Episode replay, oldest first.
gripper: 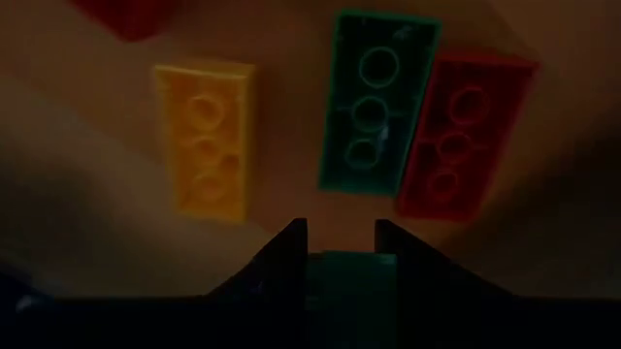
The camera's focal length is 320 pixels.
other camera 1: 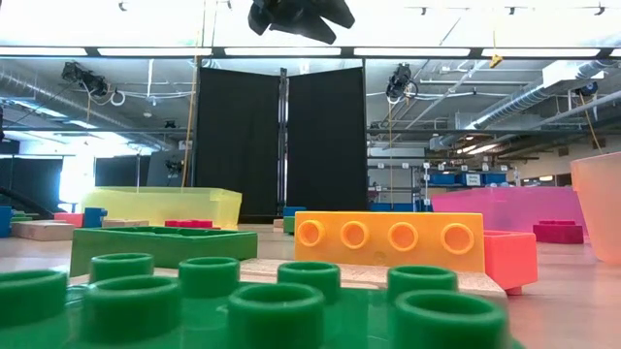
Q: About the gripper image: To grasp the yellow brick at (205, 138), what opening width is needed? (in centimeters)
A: Roughly 3.3 cm.
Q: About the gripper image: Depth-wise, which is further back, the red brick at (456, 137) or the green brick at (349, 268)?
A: The red brick.
